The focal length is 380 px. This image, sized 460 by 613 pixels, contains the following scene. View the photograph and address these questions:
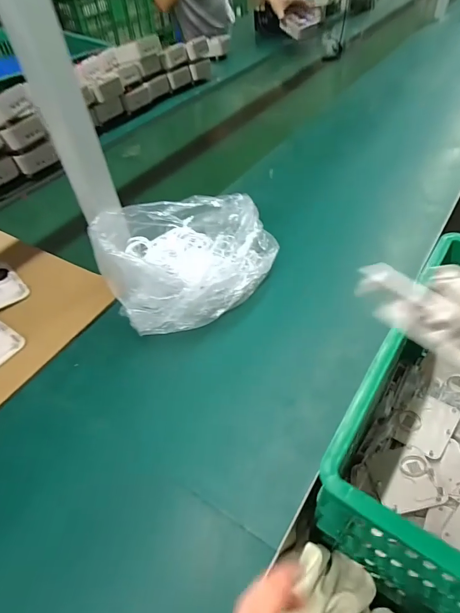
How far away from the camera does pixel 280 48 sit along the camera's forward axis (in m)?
1.68

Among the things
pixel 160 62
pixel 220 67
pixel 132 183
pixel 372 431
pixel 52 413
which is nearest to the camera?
pixel 52 413

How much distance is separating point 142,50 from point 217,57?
45.4cm

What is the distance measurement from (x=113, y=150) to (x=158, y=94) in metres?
0.29

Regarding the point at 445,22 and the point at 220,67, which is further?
the point at 445,22

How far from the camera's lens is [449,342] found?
26.6cm

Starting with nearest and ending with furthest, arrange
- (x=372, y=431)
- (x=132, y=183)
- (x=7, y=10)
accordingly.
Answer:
(x=7, y=10), (x=372, y=431), (x=132, y=183)

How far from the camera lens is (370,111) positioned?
114.8 cm

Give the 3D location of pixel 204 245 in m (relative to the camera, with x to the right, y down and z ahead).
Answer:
(-0.038, -0.091, 0.592)

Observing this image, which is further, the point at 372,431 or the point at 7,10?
the point at 372,431

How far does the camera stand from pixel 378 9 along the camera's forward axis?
2220 mm

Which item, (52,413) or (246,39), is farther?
(246,39)

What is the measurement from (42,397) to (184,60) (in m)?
1.17

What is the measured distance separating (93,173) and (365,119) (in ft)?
2.99

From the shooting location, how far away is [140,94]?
3.862 ft

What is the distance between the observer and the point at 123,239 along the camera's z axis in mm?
597

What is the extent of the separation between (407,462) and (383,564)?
234 millimetres

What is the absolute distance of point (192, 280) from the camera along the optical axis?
56.2 centimetres

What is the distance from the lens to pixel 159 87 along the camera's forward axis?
4.027ft

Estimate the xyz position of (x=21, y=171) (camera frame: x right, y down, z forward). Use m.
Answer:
(-0.483, -0.310, 0.932)

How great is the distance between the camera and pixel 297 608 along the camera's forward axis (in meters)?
0.41

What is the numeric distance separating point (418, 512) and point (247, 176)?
29.58 inches

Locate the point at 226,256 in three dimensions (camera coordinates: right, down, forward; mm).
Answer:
(-5, -77, 601)
